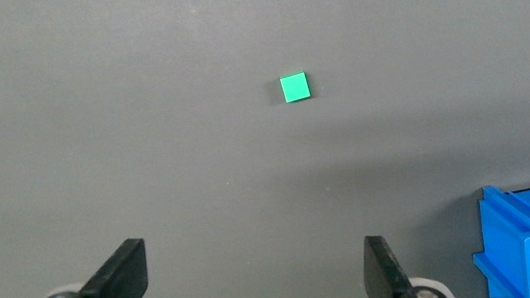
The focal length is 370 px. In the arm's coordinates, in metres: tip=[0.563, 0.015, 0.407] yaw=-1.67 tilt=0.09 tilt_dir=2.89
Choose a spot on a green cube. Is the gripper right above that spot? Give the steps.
Green cube: at (294, 87)
Spot straight below the gripper: (276, 114)
Error right in the picture ≈ 0.027 m
Error up in the picture ≈ 0.042 m
Picture right, in the arm's axes = (cos(yaw), sin(yaw)) = (cos(-1.67), sin(-1.67)) = (-0.099, -0.995)
Picture up, in the arm's axes = (-sin(yaw), cos(yaw)) = (0.995, -0.099)
Move = error right × picture right + error up × picture up = 0.027 × (-0.099, -0.995) + 0.042 × (0.995, -0.099) = (0.039, -0.031) m
Target = tip + move = (0.563, 0.015) + (0.039, -0.031) = (0.602, -0.016) m
Length of the move = √(0.039² + (-0.031)²) = 0.050 m
Lined up (within 0.02 m)? 0.050 ≥ 0.02, so no
